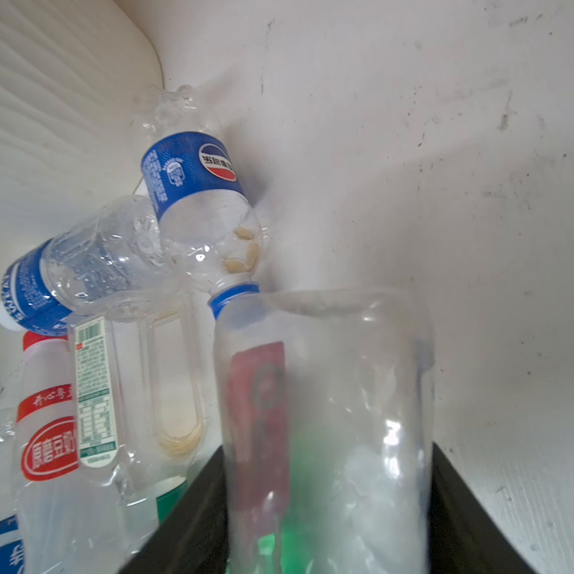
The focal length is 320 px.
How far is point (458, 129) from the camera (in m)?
0.193
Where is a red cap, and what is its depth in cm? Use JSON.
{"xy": [29, 337], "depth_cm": 24.8}
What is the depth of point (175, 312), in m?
0.241
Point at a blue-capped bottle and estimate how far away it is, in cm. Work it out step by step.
Position in the image: (208, 220)
Edge pixels: (155, 211), (238, 179)
Size in the image = √((238 - 155)² + (211 - 179)²) = 89 px
Physical size ≈ 5.2 cm
Distance from the camera = focal length × physical size / size in the image = 320 × 5.2 / 89 = 18.7 cm
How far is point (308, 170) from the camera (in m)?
0.222
